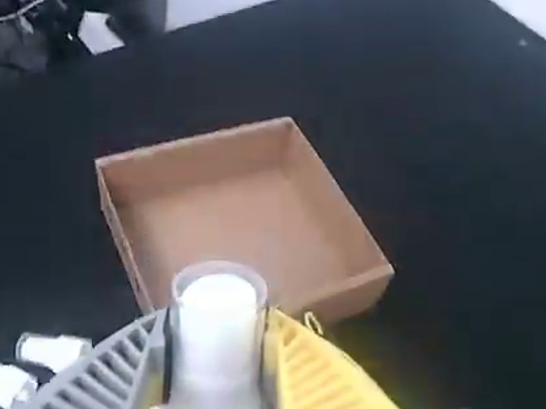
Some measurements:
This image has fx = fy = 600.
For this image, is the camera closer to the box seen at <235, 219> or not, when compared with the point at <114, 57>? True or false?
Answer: true
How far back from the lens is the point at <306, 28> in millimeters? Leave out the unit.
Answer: 616
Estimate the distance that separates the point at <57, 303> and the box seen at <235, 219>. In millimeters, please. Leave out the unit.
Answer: 146
